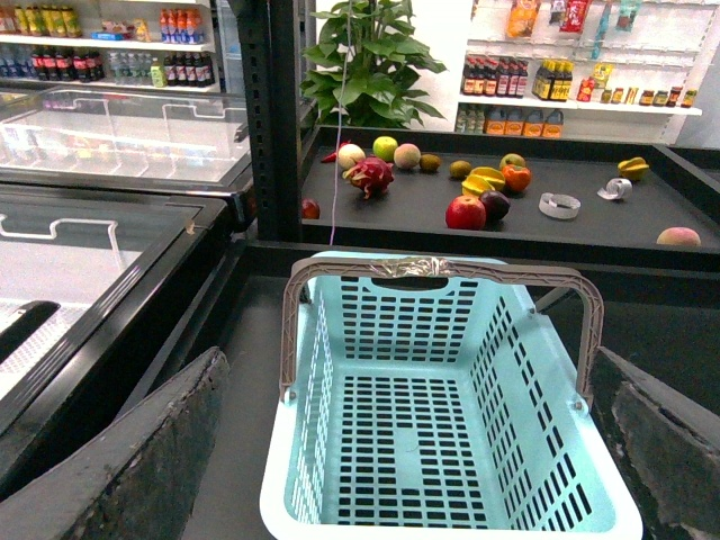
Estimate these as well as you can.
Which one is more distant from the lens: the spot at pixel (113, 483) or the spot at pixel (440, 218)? spot at pixel (440, 218)
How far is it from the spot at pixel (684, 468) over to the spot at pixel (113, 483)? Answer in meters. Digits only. 0.089
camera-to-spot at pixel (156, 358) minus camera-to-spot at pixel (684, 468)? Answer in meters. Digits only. 0.550
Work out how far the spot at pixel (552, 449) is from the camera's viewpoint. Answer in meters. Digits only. 0.437
